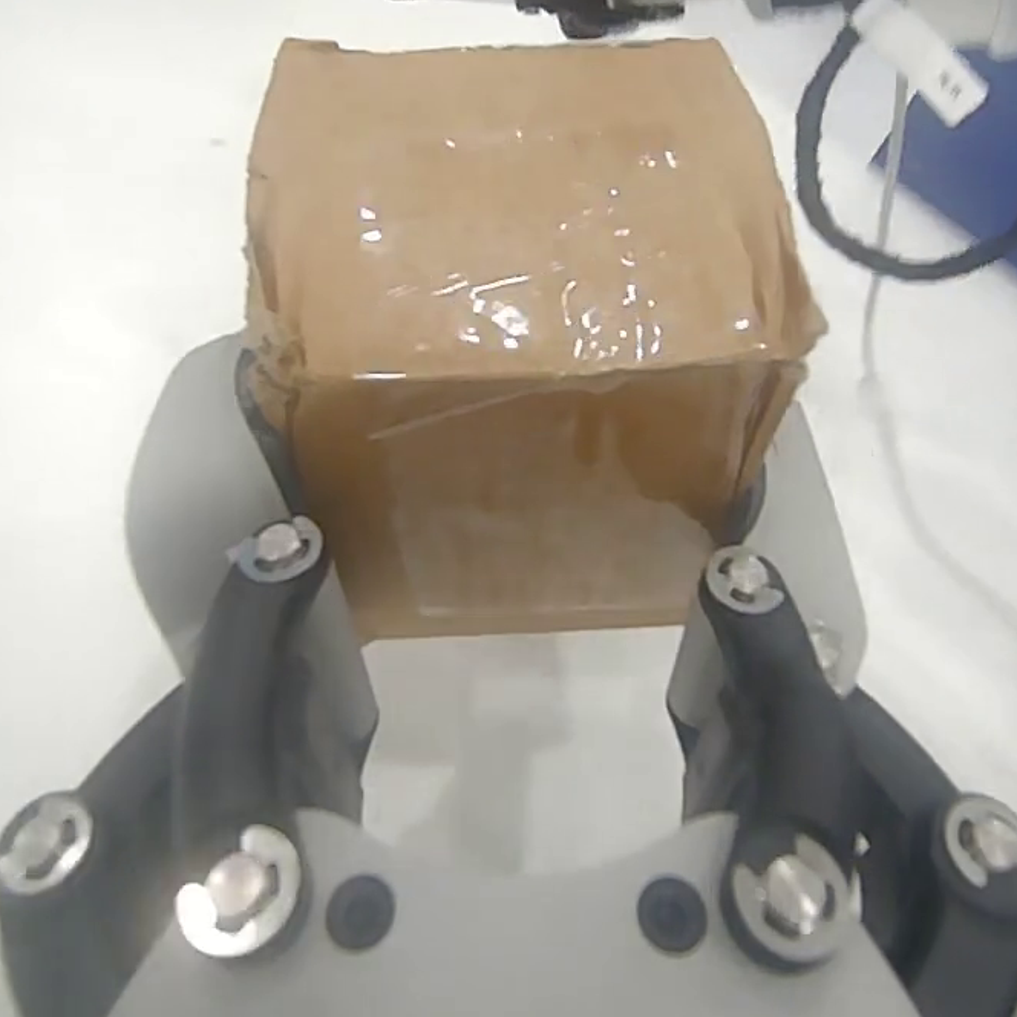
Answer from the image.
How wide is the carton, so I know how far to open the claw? 2.9 inches.
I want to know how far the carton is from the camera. 3.9 inches.
